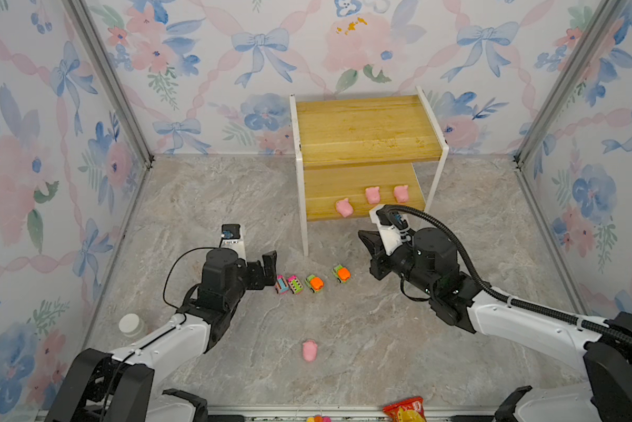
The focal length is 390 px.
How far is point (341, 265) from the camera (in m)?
0.975
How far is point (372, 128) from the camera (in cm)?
81.8
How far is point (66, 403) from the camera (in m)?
0.433
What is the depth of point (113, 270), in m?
1.037
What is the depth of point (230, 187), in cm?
115.6
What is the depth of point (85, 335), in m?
0.932
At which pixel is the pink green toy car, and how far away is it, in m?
(296, 286), 0.922 m
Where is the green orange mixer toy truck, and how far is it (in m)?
(316, 283), 0.930 m
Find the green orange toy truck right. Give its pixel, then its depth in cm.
(342, 274), 94.8 cm
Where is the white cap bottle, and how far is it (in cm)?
(129, 324), 81.7 cm
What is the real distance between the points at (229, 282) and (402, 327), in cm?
42.9
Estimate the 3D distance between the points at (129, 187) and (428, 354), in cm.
93.9
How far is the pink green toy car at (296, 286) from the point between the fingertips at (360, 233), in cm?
21.1
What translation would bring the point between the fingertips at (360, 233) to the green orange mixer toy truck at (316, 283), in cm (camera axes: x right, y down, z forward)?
-9.3, 12.7, 9.6
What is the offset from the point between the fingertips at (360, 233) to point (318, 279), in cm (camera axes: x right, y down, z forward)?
-8.7, 11.8, 10.0
